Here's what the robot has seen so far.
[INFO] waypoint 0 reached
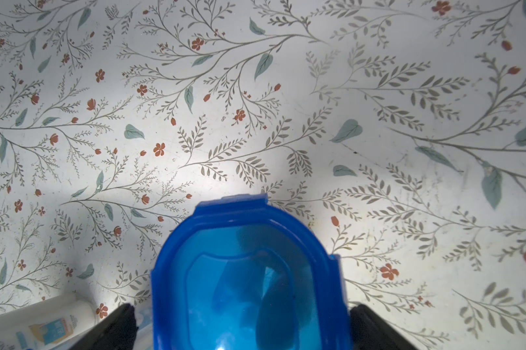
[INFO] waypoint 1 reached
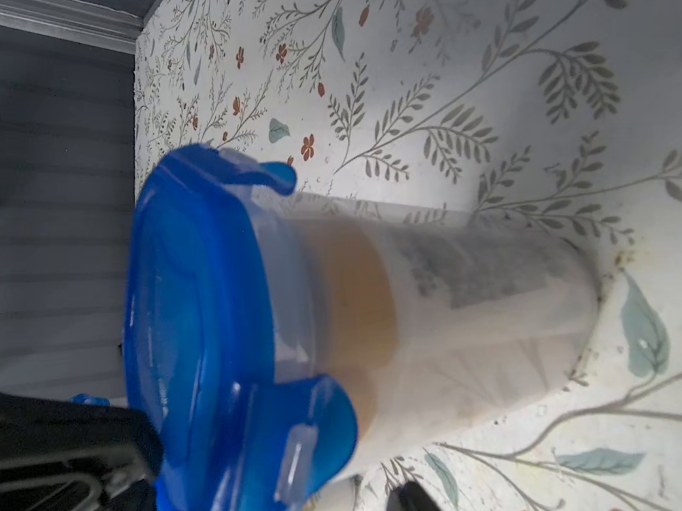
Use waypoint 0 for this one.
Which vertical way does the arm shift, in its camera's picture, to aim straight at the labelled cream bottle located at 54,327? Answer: down
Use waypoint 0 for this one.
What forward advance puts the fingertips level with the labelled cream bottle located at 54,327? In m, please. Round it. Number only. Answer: 0.08
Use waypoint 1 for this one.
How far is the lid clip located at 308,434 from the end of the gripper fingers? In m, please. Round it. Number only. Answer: 0.02
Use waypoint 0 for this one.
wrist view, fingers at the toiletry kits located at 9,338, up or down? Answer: down
